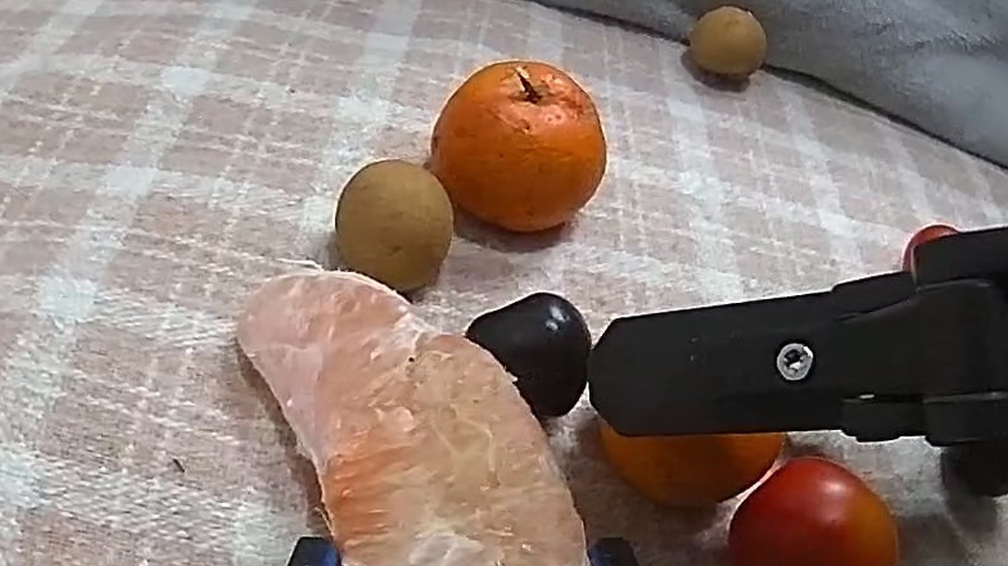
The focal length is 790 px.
<question>Image-space vertical direction needed to move the peeled pink pomelo segment at pixel x=453, y=520 onto the large orange at pixel x=518, y=149: up or down?</question>
<answer>Up.</answer>
<question>What 3D move in camera directions (left/right, up/down, forward/back) takes the cherry tomato at pixel x=810, y=537 to the position of the large orange at pixel x=518, y=149?</question>
<answer>Left: 4.8 centimetres, up: 7.6 centimetres and forward: 4.1 centimetres.</answer>
<question>Is the large orange at pixel x=518, y=149 thinner than 7.8 centimetres in width?</question>
<answer>Yes.</answer>
<question>Horizontally in the photo, is the path from the cherry tomato at pixel x=810, y=537 to the peeled pink pomelo segment at pixel x=453, y=520 to the right or to the left?</question>
<answer>Left.</answer>
